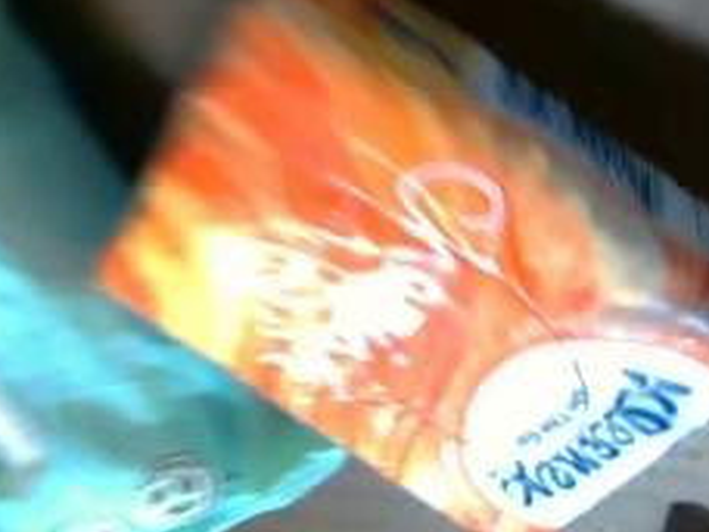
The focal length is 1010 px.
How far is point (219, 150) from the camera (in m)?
0.120
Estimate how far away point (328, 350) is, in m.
0.130
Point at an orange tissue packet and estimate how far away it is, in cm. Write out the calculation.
Pixel: (399, 244)
Endpoints: (184, 97), (691, 430)
Apparent span = sqrt((691 - 184)^2 + (430 - 97)^2) = 607 px
Actual span ≈ 7.0 cm
Depth = focal length * actual span / apparent span = 1010 * 7.0 / 607 = 11.6 cm
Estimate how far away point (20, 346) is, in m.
0.132
